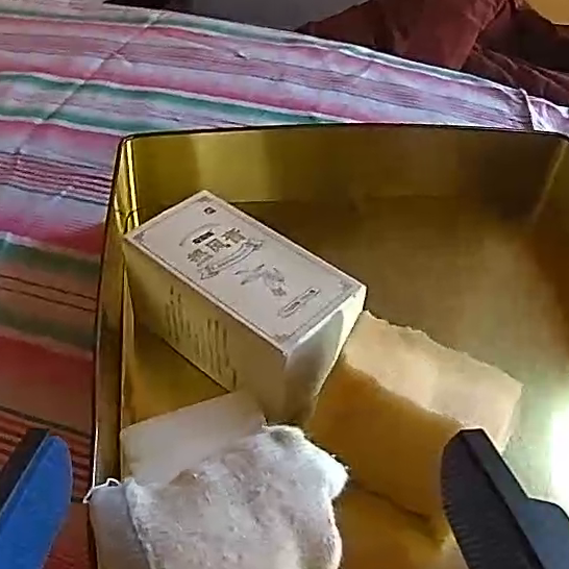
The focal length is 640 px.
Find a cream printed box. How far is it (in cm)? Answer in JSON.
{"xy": [242, 295], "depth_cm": 25.2}
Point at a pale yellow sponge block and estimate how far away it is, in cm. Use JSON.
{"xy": [425, 400], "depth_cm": 21.4}
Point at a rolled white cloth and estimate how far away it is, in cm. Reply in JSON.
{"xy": [230, 524], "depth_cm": 16.9}
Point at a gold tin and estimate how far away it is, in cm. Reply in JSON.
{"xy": [341, 166], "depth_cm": 36.7}
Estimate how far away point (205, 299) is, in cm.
25.2
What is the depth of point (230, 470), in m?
0.180
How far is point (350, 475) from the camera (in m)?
0.243
